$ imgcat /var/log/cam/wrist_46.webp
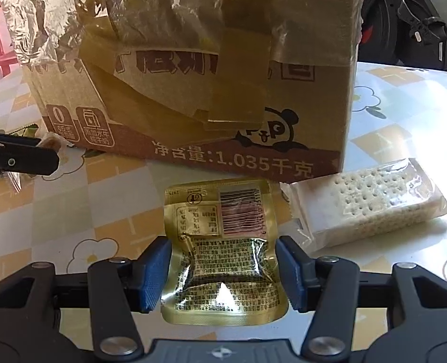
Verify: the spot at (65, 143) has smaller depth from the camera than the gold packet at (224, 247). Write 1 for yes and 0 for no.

0

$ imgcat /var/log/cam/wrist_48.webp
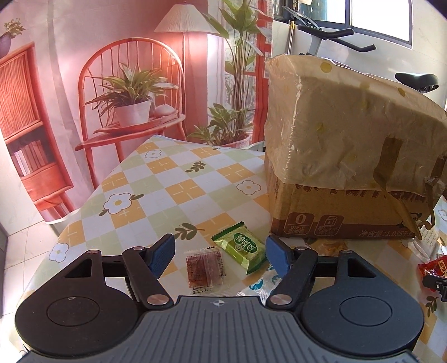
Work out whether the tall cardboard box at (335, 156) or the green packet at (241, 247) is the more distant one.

That's the green packet.

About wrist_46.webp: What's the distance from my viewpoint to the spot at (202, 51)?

About 0.205 m from the camera.

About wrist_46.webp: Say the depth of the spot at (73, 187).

I'd estimate 0.291 m.

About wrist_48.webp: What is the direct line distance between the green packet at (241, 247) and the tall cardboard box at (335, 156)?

They're about 0.154 m apart.

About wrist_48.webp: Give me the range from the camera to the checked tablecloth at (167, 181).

Somewhere near 0.388 m.

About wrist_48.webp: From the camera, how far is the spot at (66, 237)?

I'd estimate 0.270 m.

